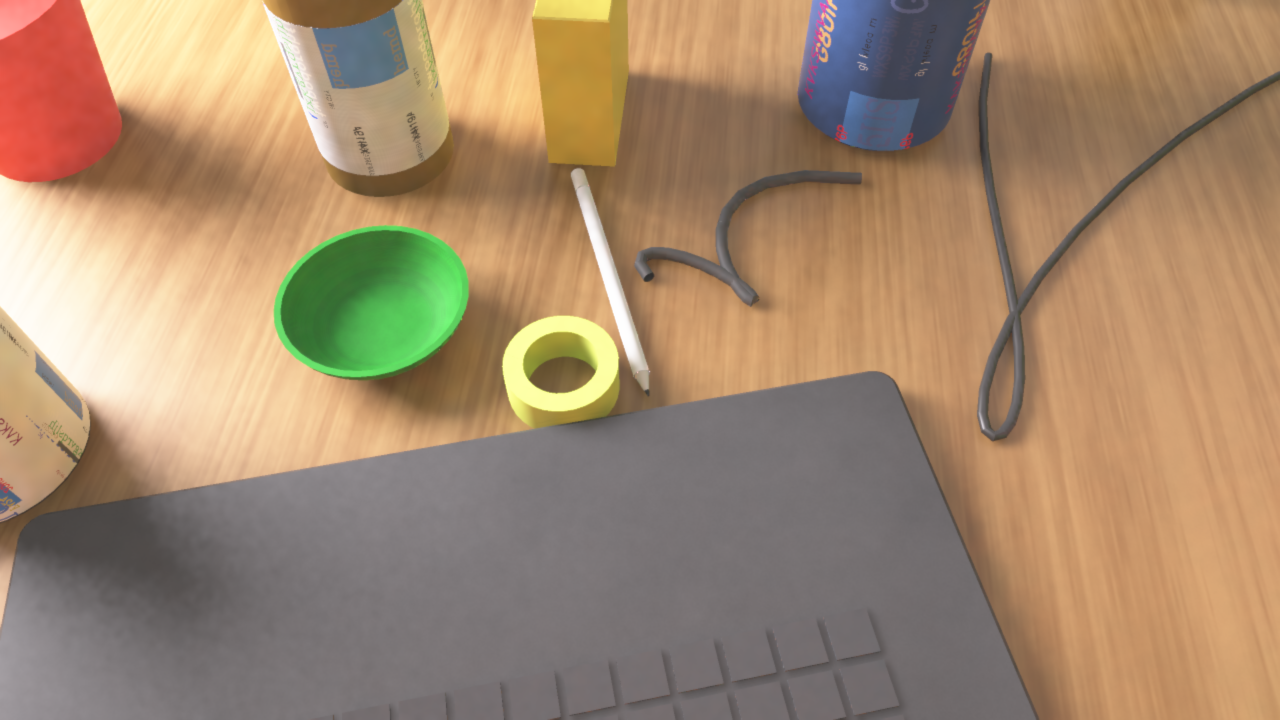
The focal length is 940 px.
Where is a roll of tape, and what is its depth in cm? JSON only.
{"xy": [555, 345], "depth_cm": 41.2}
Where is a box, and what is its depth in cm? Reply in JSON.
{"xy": [582, 77], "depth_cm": 44.2}
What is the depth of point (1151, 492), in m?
0.38
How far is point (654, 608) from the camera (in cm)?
34.2
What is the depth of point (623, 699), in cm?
32.3
